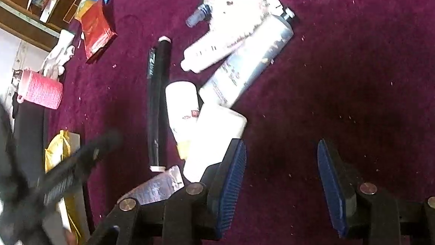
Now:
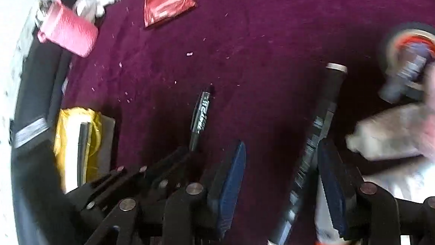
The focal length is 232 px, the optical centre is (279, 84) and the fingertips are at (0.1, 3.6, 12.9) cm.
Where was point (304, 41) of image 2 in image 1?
[168, 24]
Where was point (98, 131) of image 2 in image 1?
[68, 143]
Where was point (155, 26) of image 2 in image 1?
[94, 58]
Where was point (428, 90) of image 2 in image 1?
[209, 7]
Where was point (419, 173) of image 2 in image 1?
[229, 65]
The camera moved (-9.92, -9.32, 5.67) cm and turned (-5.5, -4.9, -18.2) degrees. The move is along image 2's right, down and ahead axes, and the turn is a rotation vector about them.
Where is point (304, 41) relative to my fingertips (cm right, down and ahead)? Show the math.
Match in image 1: (168, 24)
Lens distortion: too large to triangulate
Depth: about 19.2 cm
Right of the camera = (x - centre x) * depth / focal length = (304 - 279) * 19.2 / 232 = 2.1 cm
Down from the camera = (y - centre y) * depth / focal length = (41 - 84) * 19.2 / 232 = -3.6 cm
Offset = (right, down, depth) - fingertips = (2.1, -3.6, 19.2) - (0.1, 3.6, 12.9) = (2.0, -7.2, 6.3) cm
Between the fingers? no
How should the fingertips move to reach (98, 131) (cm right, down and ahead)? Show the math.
Match in image 1: (68, 143)
Lens distortion: too large to triangulate
Depth: about 22.1 cm
Right of the camera: about -22.7 cm
Down from the camera: about 5.9 cm
Offset = (right, down, depth) - fingertips = (-22.7, 5.9, 22.1) - (0.1, 3.6, 12.9) = (-22.8, 2.3, 9.2) cm
Between the fingers? no
